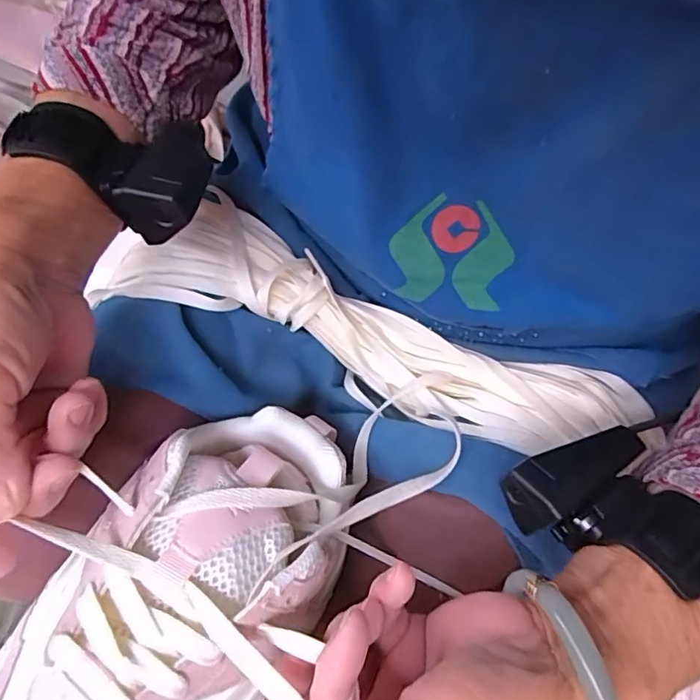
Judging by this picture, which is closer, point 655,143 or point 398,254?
point 655,143

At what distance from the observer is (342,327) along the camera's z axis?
1.099 feet

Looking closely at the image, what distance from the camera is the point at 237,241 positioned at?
1.103 feet

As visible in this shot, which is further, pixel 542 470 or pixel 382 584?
pixel 542 470

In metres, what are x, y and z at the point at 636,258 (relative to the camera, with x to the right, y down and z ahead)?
(0.132, -0.042, 0.246)

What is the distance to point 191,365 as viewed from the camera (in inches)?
12.01

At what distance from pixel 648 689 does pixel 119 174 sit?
30.7cm

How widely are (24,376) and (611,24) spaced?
0.245 m

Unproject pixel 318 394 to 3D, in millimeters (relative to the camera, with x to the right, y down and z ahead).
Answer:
(-22, 30, 376)

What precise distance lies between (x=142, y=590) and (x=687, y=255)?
26.8 cm

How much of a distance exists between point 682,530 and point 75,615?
23.9cm

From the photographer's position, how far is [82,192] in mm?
260

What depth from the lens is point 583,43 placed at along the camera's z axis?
178 mm

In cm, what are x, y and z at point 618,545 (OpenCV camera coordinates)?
(11.2, 8.1, 22.6)

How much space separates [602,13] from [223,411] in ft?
0.831

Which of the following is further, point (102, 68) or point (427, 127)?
point (102, 68)

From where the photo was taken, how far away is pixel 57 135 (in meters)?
0.256

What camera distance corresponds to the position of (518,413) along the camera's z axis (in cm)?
32.4

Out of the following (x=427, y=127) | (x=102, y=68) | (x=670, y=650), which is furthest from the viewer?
(x=102, y=68)

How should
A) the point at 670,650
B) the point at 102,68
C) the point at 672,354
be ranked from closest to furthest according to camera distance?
the point at 670,650
the point at 102,68
the point at 672,354

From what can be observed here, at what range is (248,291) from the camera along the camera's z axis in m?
0.325

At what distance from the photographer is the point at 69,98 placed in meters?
0.268

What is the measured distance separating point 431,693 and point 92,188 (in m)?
0.258
